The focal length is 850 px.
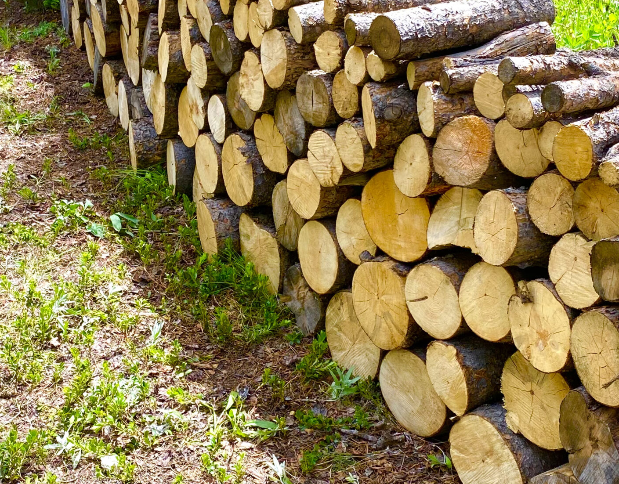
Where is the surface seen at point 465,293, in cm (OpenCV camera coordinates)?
(57, 19, 313)

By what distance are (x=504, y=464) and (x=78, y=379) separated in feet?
6.05

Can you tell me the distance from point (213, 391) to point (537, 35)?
2.05 m

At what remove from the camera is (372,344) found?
3769mm

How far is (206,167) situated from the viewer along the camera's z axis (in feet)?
15.5

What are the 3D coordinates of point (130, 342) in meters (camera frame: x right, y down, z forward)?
(-0.85, 0.48, 4.10)

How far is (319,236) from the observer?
388 cm

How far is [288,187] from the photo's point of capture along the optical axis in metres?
3.97

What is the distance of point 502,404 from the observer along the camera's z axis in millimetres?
3213

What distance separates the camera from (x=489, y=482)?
318 cm

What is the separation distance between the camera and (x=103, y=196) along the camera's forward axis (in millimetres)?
5203

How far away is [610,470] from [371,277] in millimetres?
1274

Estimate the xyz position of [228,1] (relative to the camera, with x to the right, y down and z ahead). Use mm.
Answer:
(-408, -1204, 4204)

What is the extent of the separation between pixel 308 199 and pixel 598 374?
1621 millimetres

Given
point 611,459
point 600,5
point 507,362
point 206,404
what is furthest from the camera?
point 600,5

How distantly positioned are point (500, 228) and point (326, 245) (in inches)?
45.5

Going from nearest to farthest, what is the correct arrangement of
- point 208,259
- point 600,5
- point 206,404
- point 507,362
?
1. point 507,362
2. point 206,404
3. point 208,259
4. point 600,5

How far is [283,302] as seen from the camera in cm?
434

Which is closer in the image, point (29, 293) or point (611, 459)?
point (611, 459)

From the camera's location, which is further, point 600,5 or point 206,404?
point 600,5

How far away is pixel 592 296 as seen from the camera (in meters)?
2.62

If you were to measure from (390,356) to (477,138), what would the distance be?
1.13m
